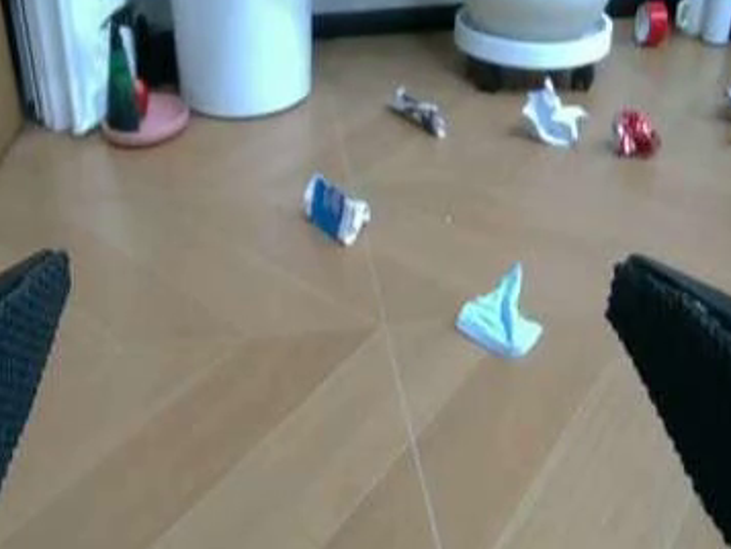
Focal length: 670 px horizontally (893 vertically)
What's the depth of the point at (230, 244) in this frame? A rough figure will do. 112 centimetres.
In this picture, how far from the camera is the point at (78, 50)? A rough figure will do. Close to 138 centimetres.
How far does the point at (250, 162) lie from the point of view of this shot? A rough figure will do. 136 centimetres.
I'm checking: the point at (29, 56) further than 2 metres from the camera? No
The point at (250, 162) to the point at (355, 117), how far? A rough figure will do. I'd say 30 centimetres.
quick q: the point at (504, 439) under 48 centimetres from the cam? No
